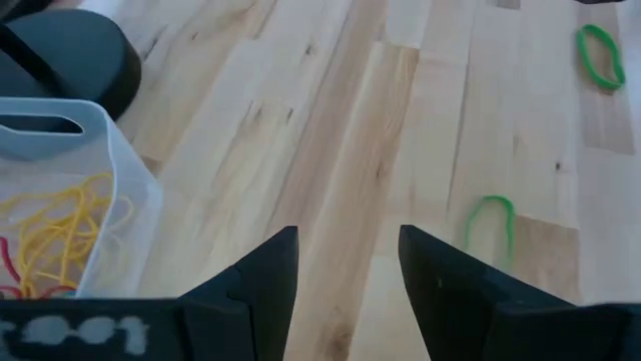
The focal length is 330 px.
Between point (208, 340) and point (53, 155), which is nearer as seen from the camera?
point (208, 340)

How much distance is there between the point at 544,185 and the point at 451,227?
8.1 centimetres

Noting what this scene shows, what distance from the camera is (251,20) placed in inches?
13.01

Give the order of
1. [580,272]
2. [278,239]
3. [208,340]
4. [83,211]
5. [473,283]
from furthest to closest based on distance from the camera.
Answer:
[83,211] > [580,272] > [278,239] > [473,283] > [208,340]

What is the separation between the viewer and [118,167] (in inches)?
7.44

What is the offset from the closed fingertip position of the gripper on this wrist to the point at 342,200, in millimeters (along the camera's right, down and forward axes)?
(4, -7, 130)

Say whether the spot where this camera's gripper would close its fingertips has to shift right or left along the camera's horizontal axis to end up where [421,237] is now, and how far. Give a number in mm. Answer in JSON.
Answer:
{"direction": "right", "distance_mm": 19}

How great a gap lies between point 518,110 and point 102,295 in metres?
0.34

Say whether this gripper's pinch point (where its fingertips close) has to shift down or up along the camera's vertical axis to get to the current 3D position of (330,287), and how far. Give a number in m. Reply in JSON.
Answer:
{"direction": "down", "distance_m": 0.049}

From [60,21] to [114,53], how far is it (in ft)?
0.25

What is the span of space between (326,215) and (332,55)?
0.522 ft

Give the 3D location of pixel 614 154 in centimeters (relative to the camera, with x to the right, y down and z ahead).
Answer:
(22.5, -2.2, 24.8)

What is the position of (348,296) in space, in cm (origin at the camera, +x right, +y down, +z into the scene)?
(1.6, 7.3, 21.0)

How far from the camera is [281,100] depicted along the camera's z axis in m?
0.28

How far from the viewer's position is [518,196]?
0.24 metres

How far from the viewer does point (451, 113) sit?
0.887 ft

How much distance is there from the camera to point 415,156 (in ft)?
0.83

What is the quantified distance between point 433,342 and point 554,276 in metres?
0.18

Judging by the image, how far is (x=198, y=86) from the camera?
0.963 ft

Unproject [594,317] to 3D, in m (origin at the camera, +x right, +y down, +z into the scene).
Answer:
(0.034, 0.017, 0.040)

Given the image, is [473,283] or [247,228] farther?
[247,228]

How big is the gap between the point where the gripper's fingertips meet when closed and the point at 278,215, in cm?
13.4

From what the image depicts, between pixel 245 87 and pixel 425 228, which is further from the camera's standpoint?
pixel 245 87

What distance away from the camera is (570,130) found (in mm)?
258

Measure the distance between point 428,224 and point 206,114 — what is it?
0.20 meters

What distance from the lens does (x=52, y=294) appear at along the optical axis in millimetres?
209

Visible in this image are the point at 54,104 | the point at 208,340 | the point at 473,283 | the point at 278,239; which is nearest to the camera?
the point at 208,340
